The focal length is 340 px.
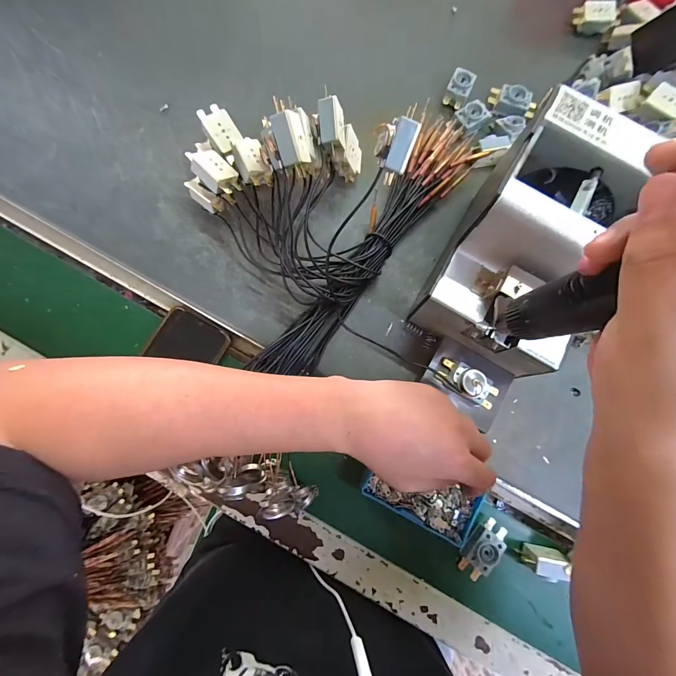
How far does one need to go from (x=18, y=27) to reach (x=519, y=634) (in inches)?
35.71

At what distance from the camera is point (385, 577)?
0.34m

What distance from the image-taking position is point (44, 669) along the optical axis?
0.14 m

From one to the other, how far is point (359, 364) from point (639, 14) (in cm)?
57.5

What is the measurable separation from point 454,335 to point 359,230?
16.0 cm

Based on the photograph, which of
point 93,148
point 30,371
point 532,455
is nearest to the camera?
point 30,371

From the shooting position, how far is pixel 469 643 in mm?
333

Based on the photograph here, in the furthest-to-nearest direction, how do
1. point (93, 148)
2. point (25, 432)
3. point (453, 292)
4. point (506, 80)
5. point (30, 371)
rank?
1. point (506, 80)
2. point (93, 148)
3. point (453, 292)
4. point (30, 371)
5. point (25, 432)

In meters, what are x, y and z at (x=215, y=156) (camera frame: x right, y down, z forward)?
(-0.124, -0.183, 0.339)

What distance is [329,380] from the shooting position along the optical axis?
0.25 m

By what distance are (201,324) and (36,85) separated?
1.176 ft

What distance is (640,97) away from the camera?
36.8 cm

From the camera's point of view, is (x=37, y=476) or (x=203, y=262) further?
(x=203, y=262)

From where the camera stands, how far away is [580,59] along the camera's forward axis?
0.43 metres

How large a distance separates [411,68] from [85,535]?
2.881 ft

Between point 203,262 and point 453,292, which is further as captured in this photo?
point 203,262

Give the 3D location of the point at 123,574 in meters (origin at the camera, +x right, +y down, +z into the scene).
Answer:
(-0.334, 0.368, 0.524)

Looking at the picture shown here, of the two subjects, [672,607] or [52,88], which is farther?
[52,88]

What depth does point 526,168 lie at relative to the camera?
290mm

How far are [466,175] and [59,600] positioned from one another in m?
0.47

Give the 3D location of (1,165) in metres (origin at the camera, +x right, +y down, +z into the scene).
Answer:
(-0.385, -0.197, 0.385)

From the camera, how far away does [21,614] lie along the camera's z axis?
14.2 centimetres

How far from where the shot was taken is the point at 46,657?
0.470ft
